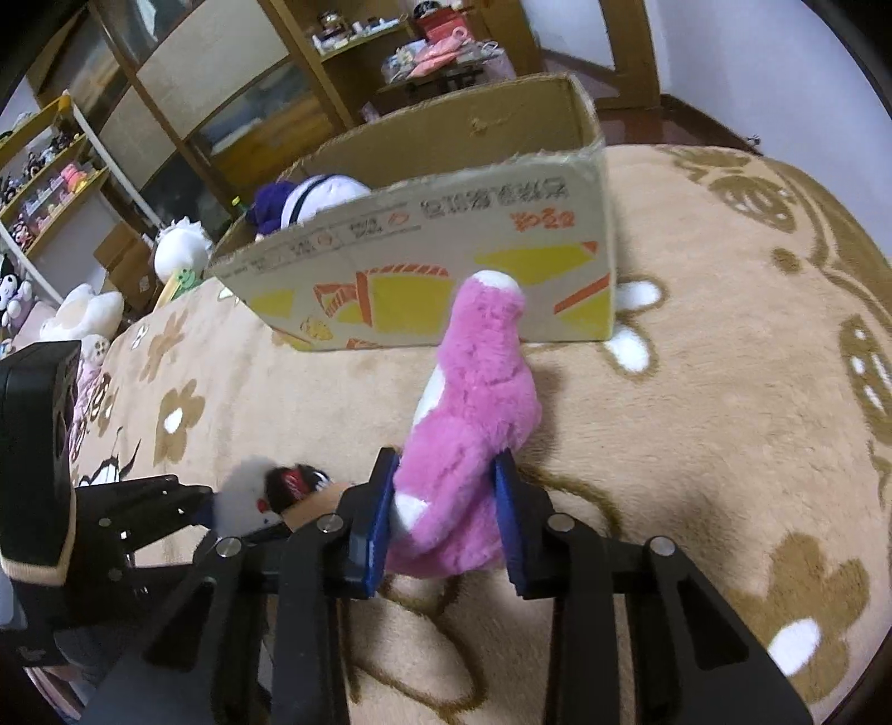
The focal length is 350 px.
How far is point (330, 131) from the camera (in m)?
1.047
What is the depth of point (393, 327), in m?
0.205
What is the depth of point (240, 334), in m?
0.328
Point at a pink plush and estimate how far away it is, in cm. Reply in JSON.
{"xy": [478, 409], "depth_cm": 11.0}
